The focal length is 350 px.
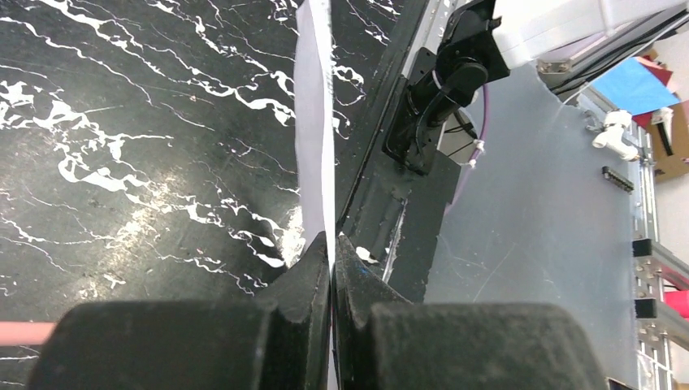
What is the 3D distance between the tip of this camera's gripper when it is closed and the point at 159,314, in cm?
11.7

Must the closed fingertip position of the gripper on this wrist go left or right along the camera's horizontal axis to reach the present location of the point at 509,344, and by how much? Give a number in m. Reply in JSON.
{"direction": "right", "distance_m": 0.018}

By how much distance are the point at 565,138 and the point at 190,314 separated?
0.73 m

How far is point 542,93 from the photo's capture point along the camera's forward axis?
2.065ft

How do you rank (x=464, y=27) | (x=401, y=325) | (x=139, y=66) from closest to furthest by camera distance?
1. (x=401, y=325)
2. (x=139, y=66)
3. (x=464, y=27)

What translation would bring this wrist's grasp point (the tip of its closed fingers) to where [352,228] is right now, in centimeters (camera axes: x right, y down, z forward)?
(1.8, 1.5, 23.6)

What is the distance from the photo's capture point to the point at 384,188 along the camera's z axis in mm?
419

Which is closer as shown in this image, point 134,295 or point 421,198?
point 134,295

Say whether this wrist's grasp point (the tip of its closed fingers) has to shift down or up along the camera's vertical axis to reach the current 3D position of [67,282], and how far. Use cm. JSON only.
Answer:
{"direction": "down", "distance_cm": 4.6}

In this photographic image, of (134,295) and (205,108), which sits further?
(205,108)

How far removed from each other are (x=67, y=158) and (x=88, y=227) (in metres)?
0.06

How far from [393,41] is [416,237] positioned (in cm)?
28.8

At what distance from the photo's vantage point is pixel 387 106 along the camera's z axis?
459 millimetres

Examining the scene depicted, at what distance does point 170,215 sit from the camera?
0.31 meters

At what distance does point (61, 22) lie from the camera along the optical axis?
31.7cm

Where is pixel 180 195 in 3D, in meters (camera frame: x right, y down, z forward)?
(-0.142, -0.003, 0.316)

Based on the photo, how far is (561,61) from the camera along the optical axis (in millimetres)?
644

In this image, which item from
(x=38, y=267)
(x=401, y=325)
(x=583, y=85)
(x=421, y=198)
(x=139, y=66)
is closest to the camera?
(x=401, y=325)

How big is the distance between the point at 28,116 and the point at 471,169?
1.594 feet

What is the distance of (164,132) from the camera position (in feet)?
1.07

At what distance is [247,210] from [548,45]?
328mm

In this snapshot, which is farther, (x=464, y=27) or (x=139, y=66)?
(x=464, y=27)

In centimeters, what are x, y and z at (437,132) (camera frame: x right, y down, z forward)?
(13.4, -8.8, 47.3)

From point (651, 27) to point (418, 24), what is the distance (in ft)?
1.17

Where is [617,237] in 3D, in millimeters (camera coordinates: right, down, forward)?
(477, 67, 592)

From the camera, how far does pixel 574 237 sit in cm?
54.2

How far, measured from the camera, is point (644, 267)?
0.59 m
